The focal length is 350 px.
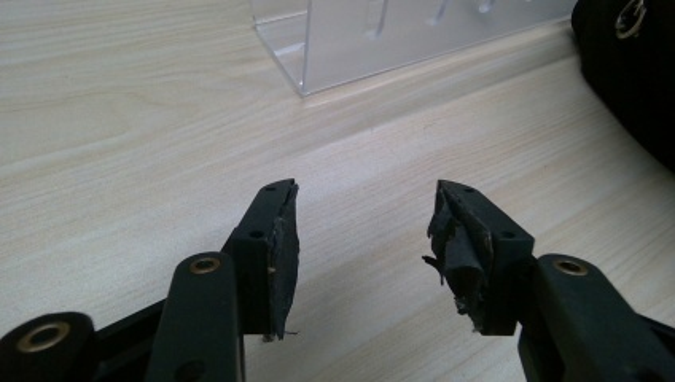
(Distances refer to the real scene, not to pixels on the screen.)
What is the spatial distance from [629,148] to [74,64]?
308mm

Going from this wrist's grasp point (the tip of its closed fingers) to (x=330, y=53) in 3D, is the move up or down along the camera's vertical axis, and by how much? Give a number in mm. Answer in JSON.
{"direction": "up", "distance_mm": 76}

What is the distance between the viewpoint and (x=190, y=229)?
0.456 feet

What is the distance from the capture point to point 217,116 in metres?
0.168

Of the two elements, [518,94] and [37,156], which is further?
[518,94]

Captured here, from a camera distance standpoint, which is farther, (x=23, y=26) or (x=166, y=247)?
(x=23, y=26)

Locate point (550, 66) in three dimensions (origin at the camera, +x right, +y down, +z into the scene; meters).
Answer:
(0.140, -0.083, 0.227)

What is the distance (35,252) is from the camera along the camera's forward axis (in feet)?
0.416

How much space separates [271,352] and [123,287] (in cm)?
5.9

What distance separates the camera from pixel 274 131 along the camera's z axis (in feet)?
0.555

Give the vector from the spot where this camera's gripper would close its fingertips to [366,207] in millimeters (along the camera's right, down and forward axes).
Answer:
(3, 0, 39)

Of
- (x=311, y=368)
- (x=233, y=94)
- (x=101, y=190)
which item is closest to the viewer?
(x=311, y=368)

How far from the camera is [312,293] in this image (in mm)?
131

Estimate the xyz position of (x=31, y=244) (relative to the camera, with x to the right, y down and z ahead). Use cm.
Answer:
(-11.4, 2.0, 12.8)

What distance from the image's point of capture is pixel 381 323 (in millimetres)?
128

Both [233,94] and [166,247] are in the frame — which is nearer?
[166,247]

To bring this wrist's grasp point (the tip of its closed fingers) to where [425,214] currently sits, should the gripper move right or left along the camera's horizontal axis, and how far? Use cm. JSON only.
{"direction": "right", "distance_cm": 3.0}

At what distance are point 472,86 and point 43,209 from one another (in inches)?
8.62

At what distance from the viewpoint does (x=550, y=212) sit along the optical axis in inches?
6.50

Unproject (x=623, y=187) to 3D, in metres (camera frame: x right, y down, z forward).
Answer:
(0.151, -0.002, 0.181)

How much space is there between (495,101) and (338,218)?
0.124m

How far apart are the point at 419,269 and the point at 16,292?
0.482ft

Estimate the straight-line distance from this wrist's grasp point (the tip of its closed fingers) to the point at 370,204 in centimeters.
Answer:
4.1

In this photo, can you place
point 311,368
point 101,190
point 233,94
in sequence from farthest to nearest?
point 233,94
point 101,190
point 311,368

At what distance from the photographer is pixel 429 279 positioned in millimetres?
139

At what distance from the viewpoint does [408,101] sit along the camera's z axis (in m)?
0.192

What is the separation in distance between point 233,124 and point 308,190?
0.051 meters
